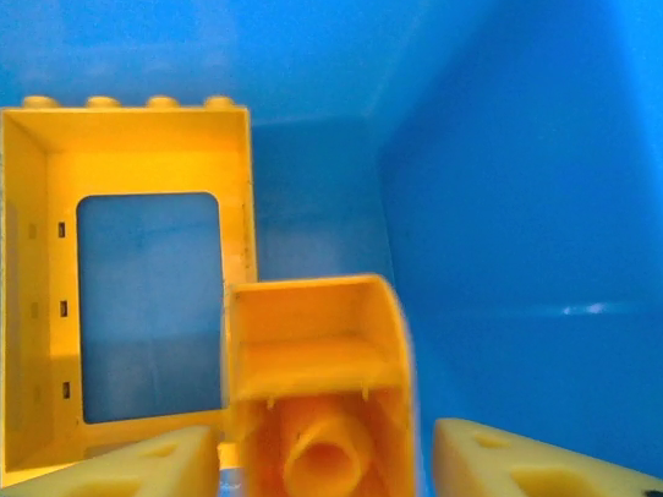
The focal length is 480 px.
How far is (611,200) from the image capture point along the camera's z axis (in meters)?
0.075

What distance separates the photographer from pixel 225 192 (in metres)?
0.157

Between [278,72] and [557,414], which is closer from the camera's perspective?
[557,414]

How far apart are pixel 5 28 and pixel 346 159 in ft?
0.335

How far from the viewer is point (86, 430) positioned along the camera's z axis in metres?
0.138

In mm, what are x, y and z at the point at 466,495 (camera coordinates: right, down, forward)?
(21, 39, 74)

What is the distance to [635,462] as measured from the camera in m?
0.075

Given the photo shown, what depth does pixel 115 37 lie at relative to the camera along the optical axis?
4.35 inches

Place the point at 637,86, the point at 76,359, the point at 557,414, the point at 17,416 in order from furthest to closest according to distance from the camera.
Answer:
the point at 76,359, the point at 17,416, the point at 557,414, the point at 637,86

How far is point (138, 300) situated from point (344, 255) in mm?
69

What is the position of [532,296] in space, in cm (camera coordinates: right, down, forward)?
(4.1, 1.0, 9.7)

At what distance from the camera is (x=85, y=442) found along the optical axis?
0.134 meters

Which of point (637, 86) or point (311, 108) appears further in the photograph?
point (311, 108)

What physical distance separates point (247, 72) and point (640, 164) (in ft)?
0.338

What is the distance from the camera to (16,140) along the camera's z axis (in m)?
0.128

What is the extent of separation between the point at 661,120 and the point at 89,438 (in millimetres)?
154

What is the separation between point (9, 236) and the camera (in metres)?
0.123
